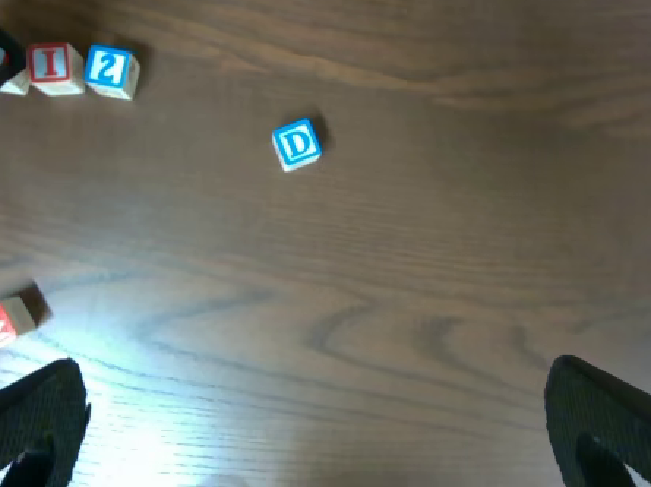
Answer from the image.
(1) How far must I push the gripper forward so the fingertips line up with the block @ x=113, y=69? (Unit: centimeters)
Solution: Approx. 29.4 cm.
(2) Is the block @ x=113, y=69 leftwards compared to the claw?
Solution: yes
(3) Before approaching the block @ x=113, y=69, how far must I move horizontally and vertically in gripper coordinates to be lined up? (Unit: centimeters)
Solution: Left by 14.8 cm; up by 2.8 cm.
